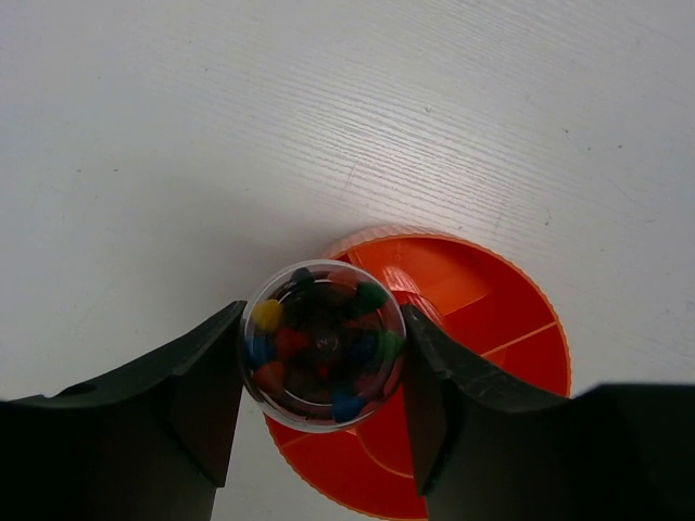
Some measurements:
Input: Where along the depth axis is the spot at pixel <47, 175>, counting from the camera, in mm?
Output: 283 mm
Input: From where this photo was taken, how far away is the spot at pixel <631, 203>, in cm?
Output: 28.4 cm
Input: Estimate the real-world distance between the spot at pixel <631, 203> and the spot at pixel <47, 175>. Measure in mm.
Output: 393 mm
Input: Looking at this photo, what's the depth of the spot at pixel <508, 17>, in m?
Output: 0.266 m
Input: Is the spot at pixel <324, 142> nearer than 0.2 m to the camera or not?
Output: no
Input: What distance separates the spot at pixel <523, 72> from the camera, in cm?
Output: 27.1 cm
